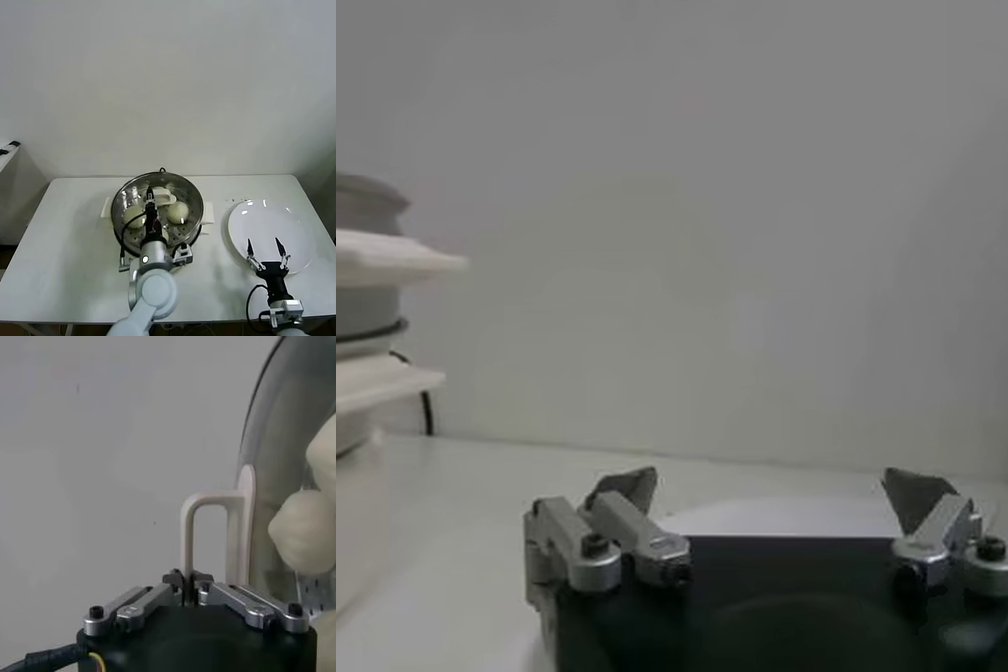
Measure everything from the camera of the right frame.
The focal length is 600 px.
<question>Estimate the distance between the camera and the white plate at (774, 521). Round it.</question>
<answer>It's 0.42 metres away.</answer>
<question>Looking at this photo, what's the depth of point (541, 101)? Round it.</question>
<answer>Point (541, 101) sits about 0.61 metres away.</answer>
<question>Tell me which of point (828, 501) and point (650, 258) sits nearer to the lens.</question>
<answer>Point (828, 501) is closer.</answer>
